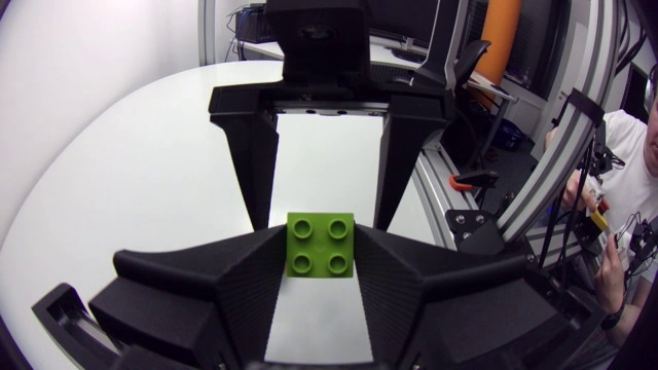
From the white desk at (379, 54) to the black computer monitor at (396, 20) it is 512 millimetres.
